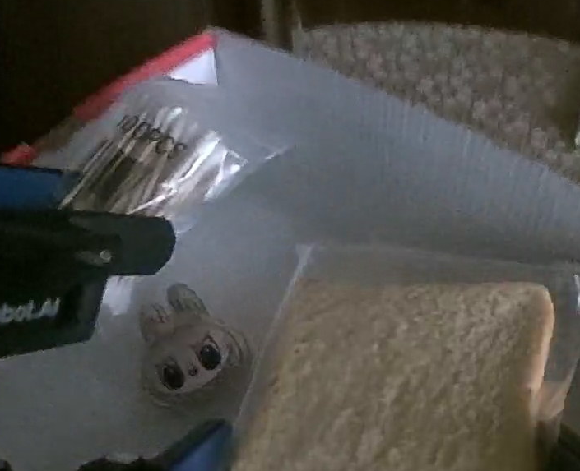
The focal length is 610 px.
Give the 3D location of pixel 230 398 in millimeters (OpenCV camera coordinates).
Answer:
(-28, 74, 276)

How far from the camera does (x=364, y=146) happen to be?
0.277m

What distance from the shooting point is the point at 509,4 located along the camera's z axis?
155.5cm

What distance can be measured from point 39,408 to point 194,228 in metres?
0.136

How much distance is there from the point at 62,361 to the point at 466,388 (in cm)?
23.2

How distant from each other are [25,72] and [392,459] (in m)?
1.767

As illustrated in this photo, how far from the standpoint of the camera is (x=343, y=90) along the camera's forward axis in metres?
0.266

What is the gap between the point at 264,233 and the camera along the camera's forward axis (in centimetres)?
34.8

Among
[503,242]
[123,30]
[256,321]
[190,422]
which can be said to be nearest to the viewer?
[503,242]

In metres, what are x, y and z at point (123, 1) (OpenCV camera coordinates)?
(-0.554, -0.756, 1.845)

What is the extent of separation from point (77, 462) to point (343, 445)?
0.182 m

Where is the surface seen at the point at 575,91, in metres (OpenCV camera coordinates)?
(0.215, -0.115, 0.429)

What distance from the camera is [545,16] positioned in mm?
1507

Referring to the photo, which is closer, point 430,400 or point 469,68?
point 430,400

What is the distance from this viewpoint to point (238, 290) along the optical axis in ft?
1.058

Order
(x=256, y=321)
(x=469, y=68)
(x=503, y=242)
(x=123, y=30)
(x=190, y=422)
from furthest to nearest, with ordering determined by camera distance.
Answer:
(x=123, y=30) → (x=469, y=68) → (x=256, y=321) → (x=190, y=422) → (x=503, y=242)

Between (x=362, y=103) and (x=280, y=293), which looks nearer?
(x=362, y=103)

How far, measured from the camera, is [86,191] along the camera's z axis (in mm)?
205

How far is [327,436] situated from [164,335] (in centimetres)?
14.9

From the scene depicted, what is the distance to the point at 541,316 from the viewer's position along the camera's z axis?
0.148 meters

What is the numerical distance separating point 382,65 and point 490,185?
259mm

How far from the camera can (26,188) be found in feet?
0.633
